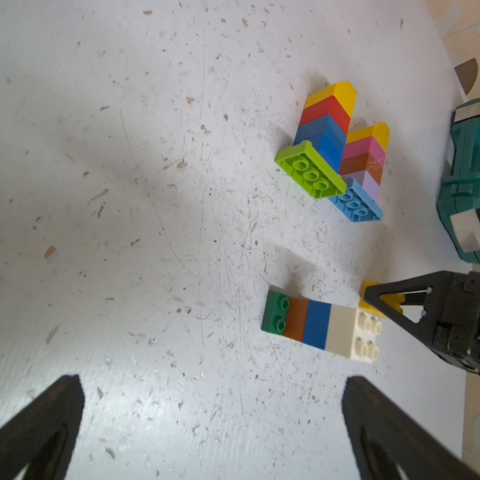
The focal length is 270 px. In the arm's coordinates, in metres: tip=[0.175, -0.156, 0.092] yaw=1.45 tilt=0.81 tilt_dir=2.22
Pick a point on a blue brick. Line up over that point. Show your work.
Blue brick: at (318, 314)
Going straight down, the gripper lands at: (129, 335)
Error right in the picture ≈ 0.128 m
Error up in the picture ≈ 0.003 m
Picture right, in the arm's axes = (cos(yaw), sin(yaw)) = (cos(1.45), sin(1.45)) = (0.121, 0.993)
Picture up, in the arm's axes = (-sin(yaw), cos(yaw)) = (-0.993, 0.121)
Move = error right × picture right + error up × picture up = 0.128 × (0.121, 0.993) + 0.003 × (-0.993, 0.121) = (0.013, 0.127) m
New position = tip + move = (0.175, -0.156) + (0.013, 0.127) = (0.188, -0.029) m
Length of the move = √(0.013² + 0.127²) = 0.128 m
Lined up to begin with (within 0.02 m)? 0.128 ≥ 0.02, so no
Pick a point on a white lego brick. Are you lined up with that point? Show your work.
White lego brick: at (353, 325)
Going straight down, the gripper lands at: (129, 335)
Error right in the picture ≈ 0.127 m
Error up in the picture ≈ 0.000 m
Picture right, in the arm's axes = (cos(yaw), sin(yaw)) = (cos(1.45), sin(1.45)) = (0.121, 0.993)
Picture up, in the arm's axes = (-sin(yaw), cos(yaw)) = (-0.993, 0.121)
Move = error right × picture right + error up × picture up = 0.127 × (0.121, 0.993) + 0.000 × (-0.993, 0.121) = (0.015, 0.126) m
New position = tip + move = (0.175, -0.156) + (0.015, 0.126) = (0.190, -0.030) m
Length of the move = √(0.015² + 0.126²) = 0.127 m
Lined up (within 0.02 m)? 0.127 ≥ 0.02, so no
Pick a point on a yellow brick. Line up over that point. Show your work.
Yellow brick: at (342, 89)
Going straight down, the gripper lands at: (129, 335)
Error right in the picture ≈ 0.177 m
Error up in the picture ≈ 0.185 m
Picture right, in the arm's axes = (cos(yaw), sin(yaw)) = (cos(1.45), sin(1.45)) = (0.121, 0.993)
Picture up, in the arm's axes = (-sin(yaw), cos(yaw)) = (-0.993, 0.121)
Move = error right × picture right + error up × picture up = 0.177 × (0.121, 0.993) + 0.185 × (-0.993, 0.121) = (-0.162, 0.198) m
New position = tip + move = (0.175, -0.156) + (-0.162, 0.198) = (0.013, 0.042) m
Length of the move = √((-0.162)² + 0.198²) = 0.256 m
Lined up to begin with (within 0.02 m)? 0.256 ≥ 0.02, so no
